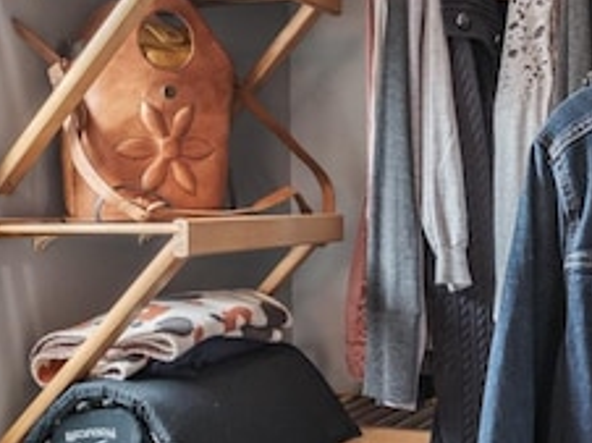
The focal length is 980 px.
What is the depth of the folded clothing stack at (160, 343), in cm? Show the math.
Endpoints: (28, 371), (288, 308)
Actual size ≈ 38.5 cm
Size in pixels = √((288 − 28)² + (371 − 308)²) = 268 px
Depth = focal length × actual size / size in pixels = 980 × 38.5 / 268 = 140.8 cm
